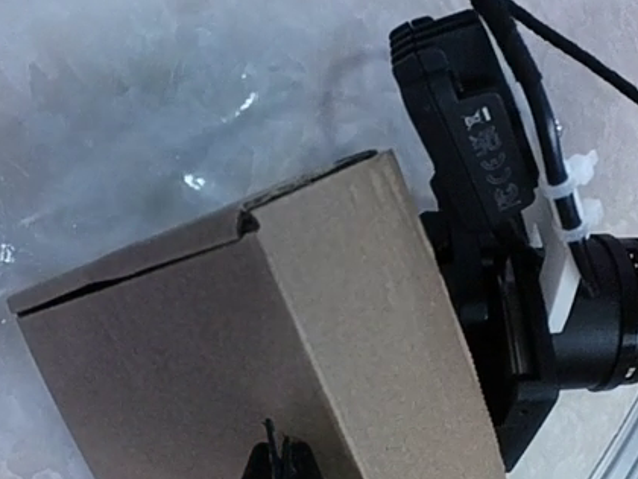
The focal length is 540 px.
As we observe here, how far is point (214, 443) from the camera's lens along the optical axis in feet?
0.353

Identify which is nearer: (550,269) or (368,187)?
(368,187)

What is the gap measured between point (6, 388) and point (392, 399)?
13.7 cm

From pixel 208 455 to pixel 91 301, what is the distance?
0.046 m

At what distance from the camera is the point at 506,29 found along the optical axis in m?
0.109

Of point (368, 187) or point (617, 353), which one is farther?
point (617, 353)

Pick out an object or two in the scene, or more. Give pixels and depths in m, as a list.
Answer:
- paper box (287,332): 0.090 m

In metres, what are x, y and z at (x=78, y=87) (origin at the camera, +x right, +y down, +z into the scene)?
(-0.091, -0.057, 0.184)

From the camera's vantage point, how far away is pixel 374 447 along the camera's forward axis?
97 millimetres

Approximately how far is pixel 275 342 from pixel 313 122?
0.513 feet

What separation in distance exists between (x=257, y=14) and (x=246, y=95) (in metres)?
0.040

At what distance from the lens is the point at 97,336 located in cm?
12.4

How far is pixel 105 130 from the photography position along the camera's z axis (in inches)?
7.40

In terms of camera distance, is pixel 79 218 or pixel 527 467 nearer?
pixel 79 218

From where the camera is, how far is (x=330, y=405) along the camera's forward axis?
3.58 inches

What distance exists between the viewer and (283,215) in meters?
0.092

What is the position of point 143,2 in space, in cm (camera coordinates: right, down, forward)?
(-7.2, -9.8, 19.9)

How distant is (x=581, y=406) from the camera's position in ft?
1.001
